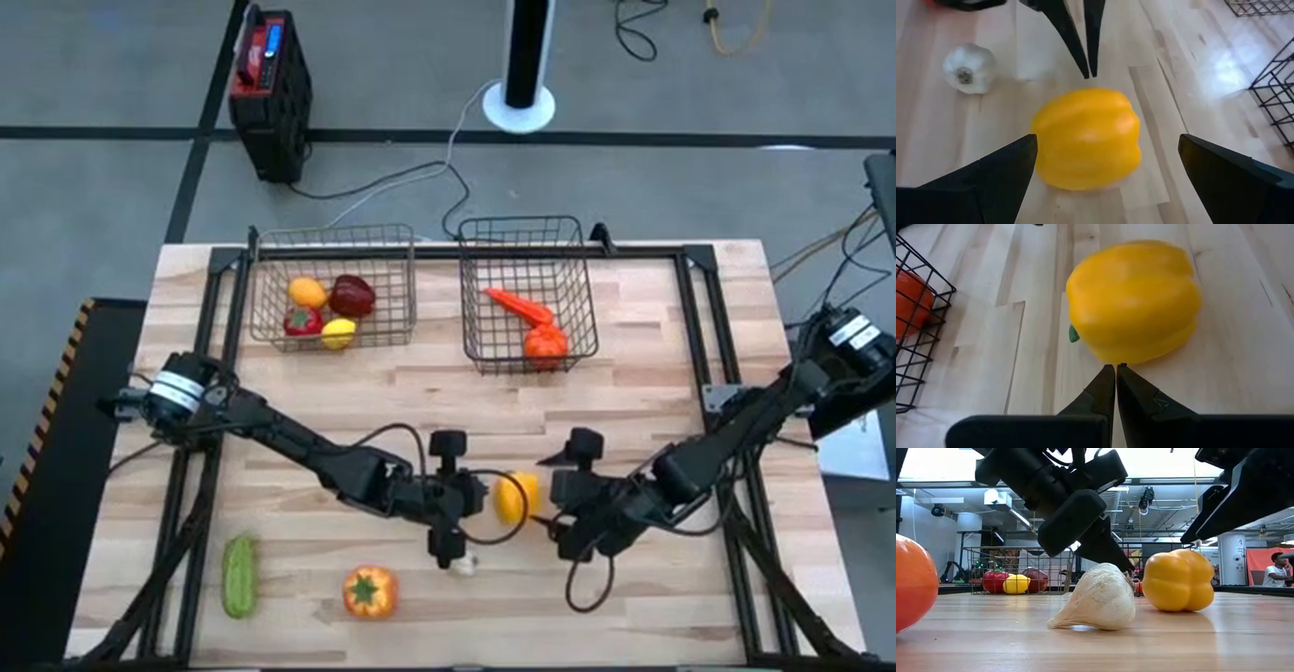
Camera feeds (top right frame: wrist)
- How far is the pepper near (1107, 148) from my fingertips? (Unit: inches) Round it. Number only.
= 1
